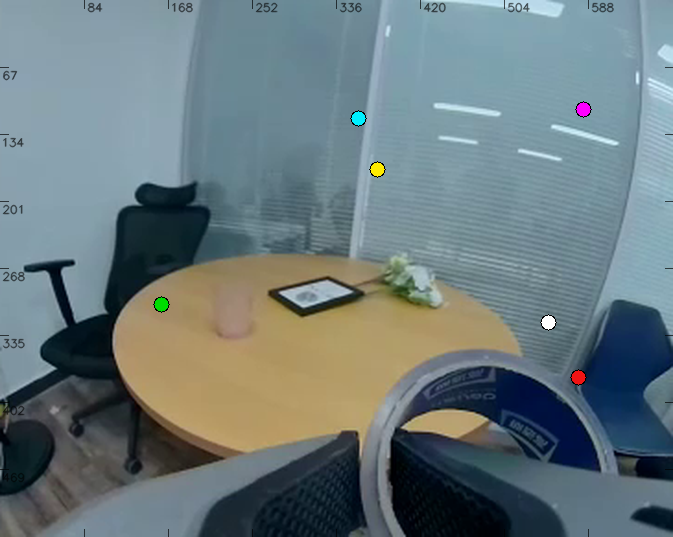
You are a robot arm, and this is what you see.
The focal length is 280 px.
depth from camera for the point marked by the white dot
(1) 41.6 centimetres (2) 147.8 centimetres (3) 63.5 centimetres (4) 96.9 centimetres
(4)
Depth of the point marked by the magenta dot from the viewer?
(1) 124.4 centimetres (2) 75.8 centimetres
(2)
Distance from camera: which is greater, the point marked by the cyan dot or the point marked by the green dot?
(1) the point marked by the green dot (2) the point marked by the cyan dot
(2)
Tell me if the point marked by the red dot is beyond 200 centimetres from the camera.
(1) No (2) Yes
(1)
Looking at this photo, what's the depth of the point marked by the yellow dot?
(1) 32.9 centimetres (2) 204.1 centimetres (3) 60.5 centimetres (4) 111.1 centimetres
(4)
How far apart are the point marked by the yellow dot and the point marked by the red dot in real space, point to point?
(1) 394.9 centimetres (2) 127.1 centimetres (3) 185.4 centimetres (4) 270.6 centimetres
(2)
